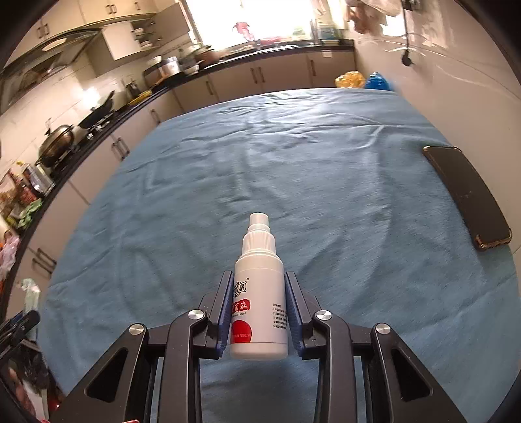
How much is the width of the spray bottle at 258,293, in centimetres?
2.7 centimetres
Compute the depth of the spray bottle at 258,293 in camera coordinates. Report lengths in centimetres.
9.6 centimetres
